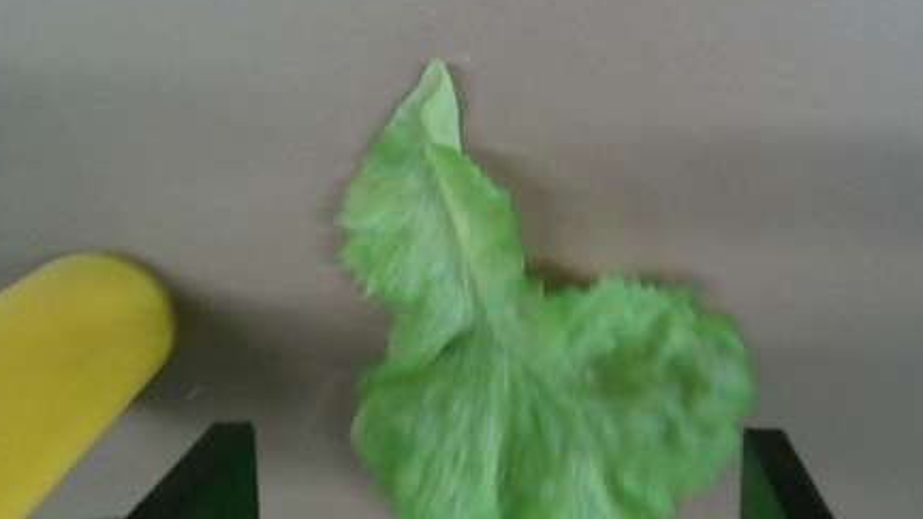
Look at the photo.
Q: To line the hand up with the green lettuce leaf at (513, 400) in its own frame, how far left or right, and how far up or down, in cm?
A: left 0.3 centimeters, then down 3.0 centimeters
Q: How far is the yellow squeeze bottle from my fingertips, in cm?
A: approximately 11.1 centimeters
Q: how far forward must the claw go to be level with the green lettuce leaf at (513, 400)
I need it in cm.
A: approximately 9.1 centimeters
